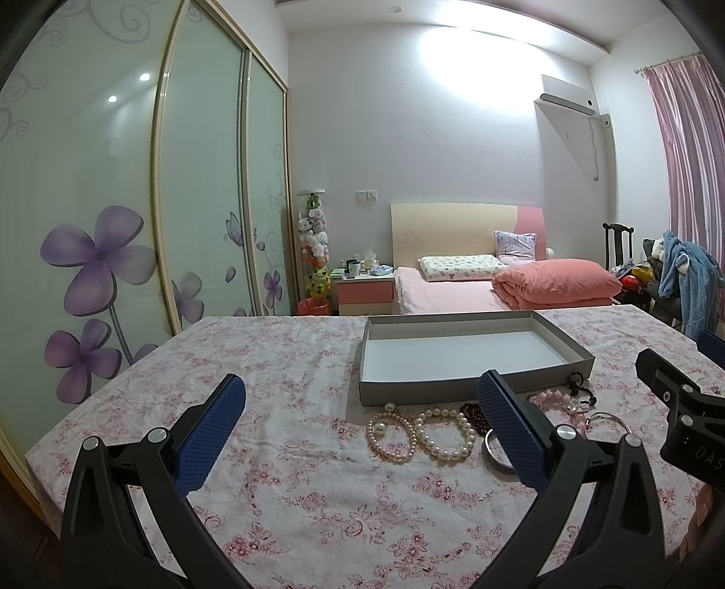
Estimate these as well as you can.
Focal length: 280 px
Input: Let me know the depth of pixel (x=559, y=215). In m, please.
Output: 2.24 m
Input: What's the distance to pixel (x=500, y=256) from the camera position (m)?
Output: 2.20 m
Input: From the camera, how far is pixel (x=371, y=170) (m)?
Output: 2.28 m
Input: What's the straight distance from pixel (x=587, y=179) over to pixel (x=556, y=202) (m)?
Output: 0.60 m
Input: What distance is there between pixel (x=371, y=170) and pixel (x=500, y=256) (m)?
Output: 1.35 m
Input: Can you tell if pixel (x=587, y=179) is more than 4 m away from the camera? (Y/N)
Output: N
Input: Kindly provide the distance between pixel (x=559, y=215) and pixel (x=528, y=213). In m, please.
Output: 0.45 m
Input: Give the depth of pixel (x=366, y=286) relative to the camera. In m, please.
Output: 2.19 m
